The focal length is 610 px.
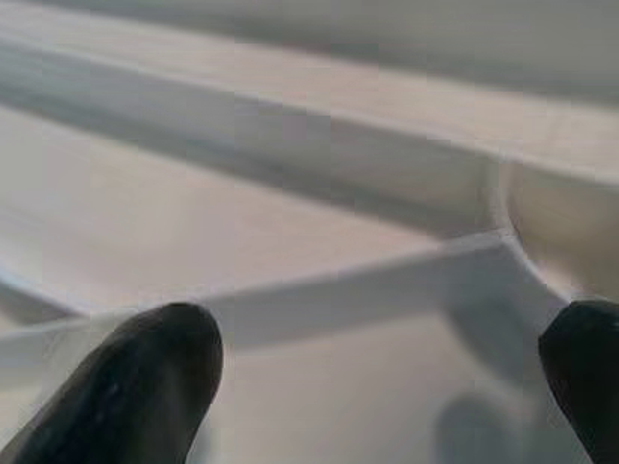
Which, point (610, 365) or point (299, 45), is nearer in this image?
point (610, 365)

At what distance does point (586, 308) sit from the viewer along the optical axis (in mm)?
92

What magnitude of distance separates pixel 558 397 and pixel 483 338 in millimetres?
34

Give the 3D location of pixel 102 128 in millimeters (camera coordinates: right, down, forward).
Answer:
(-68, -34, 205)

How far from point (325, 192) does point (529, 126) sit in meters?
0.06

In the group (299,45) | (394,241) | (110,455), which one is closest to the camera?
(110,455)

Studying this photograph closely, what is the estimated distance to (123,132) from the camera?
20.1 centimetres

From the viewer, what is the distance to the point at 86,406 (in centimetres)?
6.8

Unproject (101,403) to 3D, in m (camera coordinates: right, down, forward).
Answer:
(-0.023, 0.019, 0.068)

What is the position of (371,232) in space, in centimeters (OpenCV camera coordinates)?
(1.6, 0.0, 15.2)

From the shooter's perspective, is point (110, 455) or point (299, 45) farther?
point (299, 45)

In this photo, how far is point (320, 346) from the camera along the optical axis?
0.14 metres

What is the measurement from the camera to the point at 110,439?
2.56 inches

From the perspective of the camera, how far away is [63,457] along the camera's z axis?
0.202 feet

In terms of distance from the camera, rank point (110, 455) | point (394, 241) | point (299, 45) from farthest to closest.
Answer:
point (299, 45), point (394, 241), point (110, 455)

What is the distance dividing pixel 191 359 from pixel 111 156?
4.90 inches

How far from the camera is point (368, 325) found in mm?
141

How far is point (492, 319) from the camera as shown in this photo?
0.13 meters

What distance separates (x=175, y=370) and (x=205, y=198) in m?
0.10

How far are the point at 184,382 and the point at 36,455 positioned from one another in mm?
27

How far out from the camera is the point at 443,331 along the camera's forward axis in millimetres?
134

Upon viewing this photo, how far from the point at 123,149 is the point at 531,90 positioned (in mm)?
124
